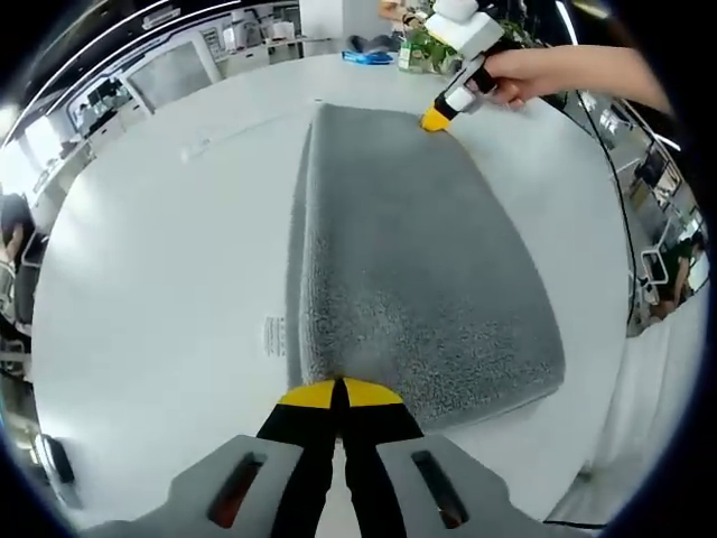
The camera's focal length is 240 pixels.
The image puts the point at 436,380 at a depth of 110 mm.
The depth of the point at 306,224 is 161 mm.
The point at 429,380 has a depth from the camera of 110 mm.
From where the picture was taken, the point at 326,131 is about 228 mm away.
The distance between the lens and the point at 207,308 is 144 mm.
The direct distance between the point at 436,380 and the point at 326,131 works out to 253 mm.
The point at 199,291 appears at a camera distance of 150 mm.
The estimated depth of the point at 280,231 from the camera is 176 mm.
